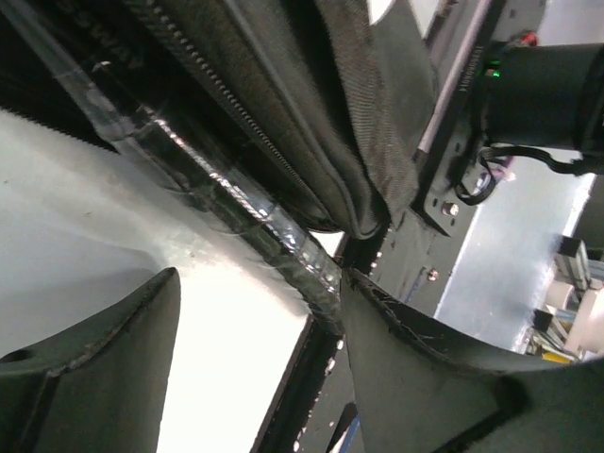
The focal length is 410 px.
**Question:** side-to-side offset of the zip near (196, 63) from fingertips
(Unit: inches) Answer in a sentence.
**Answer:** The arm's lateral step to align the jaws with the zip near (196, 63) is 0.5 in to the left.

